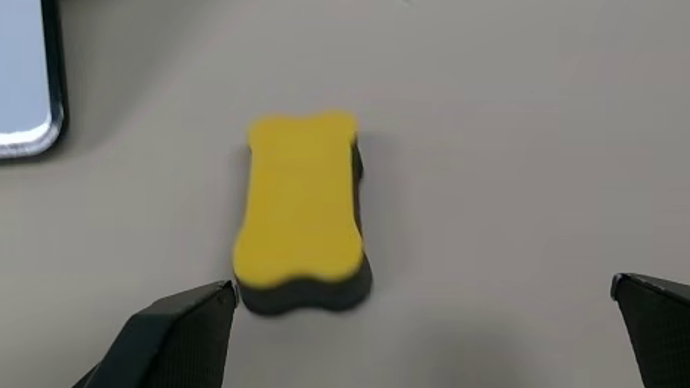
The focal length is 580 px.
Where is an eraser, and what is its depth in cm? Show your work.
Pixel: (300, 213)
Endpoints: (241, 218), (359, 209)
Size in the image = √((359 − 241)² + (218 − 209)²) = 118 px
Actual size ≈ 3.5 cm
Distance = focal length × actual size / size in the image = 580 × 3.5 / 118 = 17.2 cm
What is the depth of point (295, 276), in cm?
15.9
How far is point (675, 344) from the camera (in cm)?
8.4
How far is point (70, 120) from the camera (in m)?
0.225
